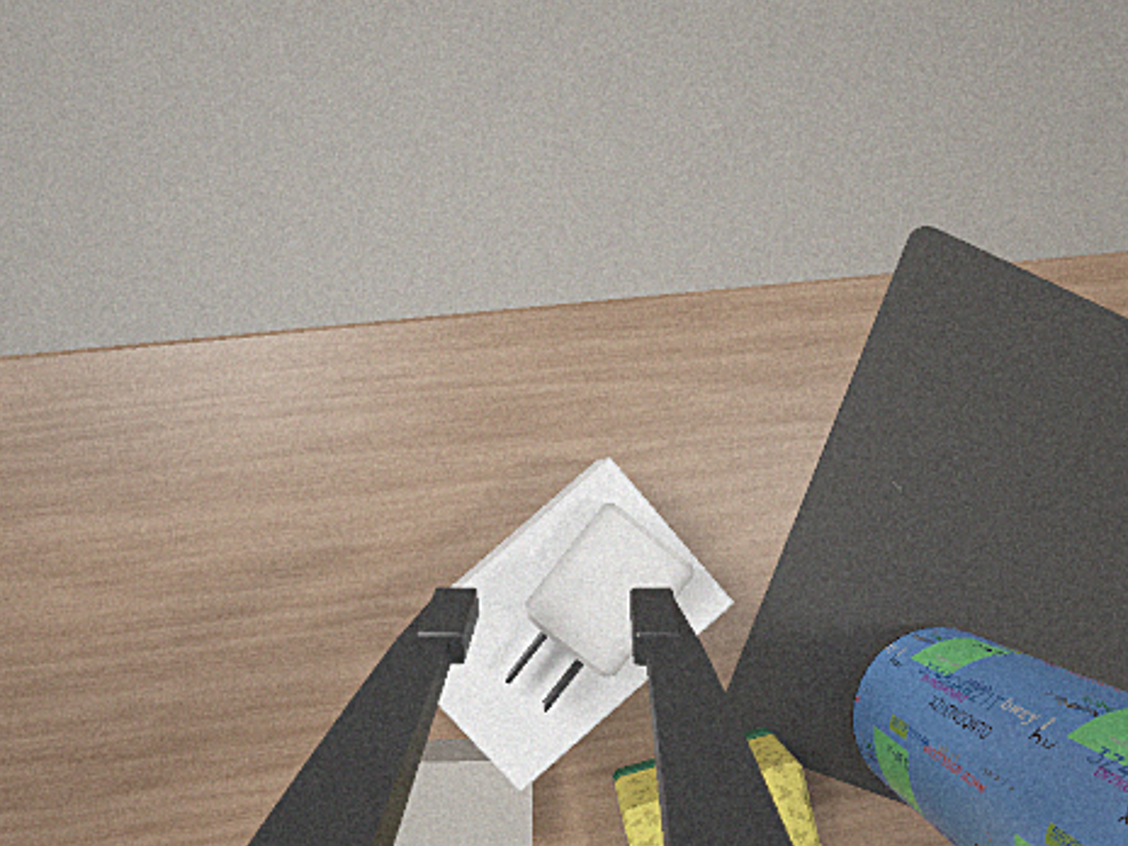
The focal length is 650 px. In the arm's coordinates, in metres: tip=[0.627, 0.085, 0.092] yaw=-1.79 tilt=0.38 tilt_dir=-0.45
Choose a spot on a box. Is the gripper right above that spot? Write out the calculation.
Box: at (509, 633)
Going straight down, the gripper lands at: (551, 575)
Gap right in the image ≈ -0.011 m
Gap up in the image ≈ -0.019 m
Image right, in the arm's axes = (cos(yaw), sin(yaw)) = (cos(-1.79), sin(-1.79)) = (-0.217, -0.976)
Image up, in the arm's axes = (-sin(yaw), cos(yaw)) = (0.976, -0.217)
Move = gap right × image right + gap up × image up = -0.011 × (-0.217, -0.976) + (-0.019) × (0.976, -0.217) = (-0.016, 0.015) m
Goal = tip + move = (0.627, 0.085) + (-0.016, 0.015) = (0.611, 0.100) m
Length of the move = √((-0.016)² + 0.015²) = 0.022 m
Lined up (within 0.02 m)? 0.022 ≥ 0.02, so no
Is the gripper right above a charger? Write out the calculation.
Charger: at (599, 594)
Going straight down, the gripper lands at: (551, 575)
Gap right in the image ≈ 0.012 m
Gap up in the image ≈ -0.003 m
Image right, in the arm's axes = (cos(yaw), sin(yaw)) = (cos(-1.79), sin(-1.79)) = (-0.217, -0.976)
Image up, in the arm's axes = (-sin(yaw), cos(yaw)) = (0.976, -0.217)
Move = gap right × image right + gap up × image up = 0.012 × (-0.217, -0.976) + (-0.003) × (0.976, -0.217) = (-0.006, -0.011) m
Goal = tip + move = (0.627, 0.085) + (-0.006, -0.011) = (0.621, 0.074) m
Length of the move = √((-0.006)² + (-0.011)²) = 0.013 m
Lined up (within 0.02 m)? 0.013 < 0.02, so yes
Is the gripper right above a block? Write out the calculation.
Block: at (463, 803)
Going straight down, the gripper lands at: (551, 575)
Gap right in the image ≈ -0.028 m
Gap up in the image ≈ -0.084 m
Image right, in the arm's axes = (cos(yaw), sin(yaw)) = (cos(-1.79), sin(-1.79)) = (-0.217, -0.976)
Image up, in the arm's axes = (-sin(yaw), cos(yaw)) = (0.976, -0.217)
Move = gap right × image right + gap up × image up = -0.028 × (-0.217, -0.976) + (-0.084) × (0.976, -0.217) = (-0.076, 0.046) m
Goal = tip + move = (0.627, 0.085) + (-0.076, 0.046) = (0.551, 0.131) m
Length of the move = √((-0.076)² + 0.046²) = 0.089 m
Lined up (within 0.02 m)? 0.089 ≥ 0.02, so no
